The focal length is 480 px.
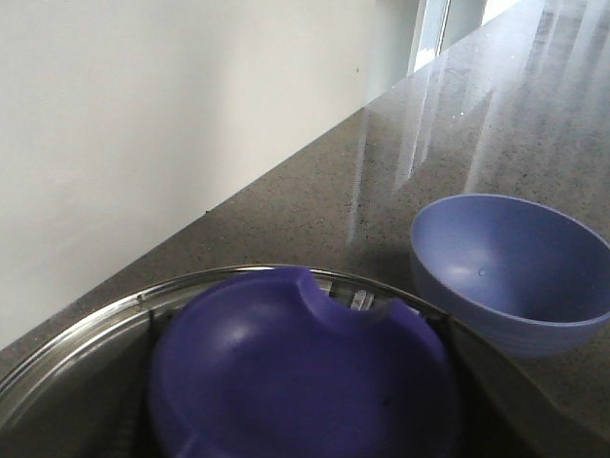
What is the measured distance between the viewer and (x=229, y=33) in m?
0.400

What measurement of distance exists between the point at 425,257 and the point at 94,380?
0.346 m

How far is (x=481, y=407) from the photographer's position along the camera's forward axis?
79mm

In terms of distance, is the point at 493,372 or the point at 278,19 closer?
the point at 493,372

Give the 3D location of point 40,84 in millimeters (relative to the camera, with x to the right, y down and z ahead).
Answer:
(-157, -86, 284)

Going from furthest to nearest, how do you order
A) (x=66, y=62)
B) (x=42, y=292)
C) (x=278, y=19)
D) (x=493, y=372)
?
(x=278, y=19)
(x=42, y=292)
(x=66, y=62)
(x=493, y=372)

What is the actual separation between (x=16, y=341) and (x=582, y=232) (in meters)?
0.424

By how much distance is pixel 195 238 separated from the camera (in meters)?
0.440

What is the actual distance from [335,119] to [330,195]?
16.4 cm

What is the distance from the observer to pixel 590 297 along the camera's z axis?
34.5 centimetres

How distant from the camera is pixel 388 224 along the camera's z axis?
1.573ft

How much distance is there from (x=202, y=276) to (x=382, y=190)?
1.228 ft

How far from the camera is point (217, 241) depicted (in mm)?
440

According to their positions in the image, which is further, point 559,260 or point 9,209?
point 559,260

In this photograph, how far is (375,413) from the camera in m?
0.087

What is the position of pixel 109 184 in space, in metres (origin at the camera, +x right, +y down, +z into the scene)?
(-0.145, -0.033, 0.356)

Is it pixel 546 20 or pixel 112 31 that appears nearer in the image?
pixel 112 31

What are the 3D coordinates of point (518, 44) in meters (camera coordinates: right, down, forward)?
(0.455, -0.394, 1.016)

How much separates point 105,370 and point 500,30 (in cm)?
122.4

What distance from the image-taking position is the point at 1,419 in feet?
0.466

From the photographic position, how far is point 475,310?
1.040 ft

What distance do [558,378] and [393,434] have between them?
1.034ft

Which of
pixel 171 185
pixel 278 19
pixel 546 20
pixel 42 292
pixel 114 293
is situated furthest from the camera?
pixel 546 20
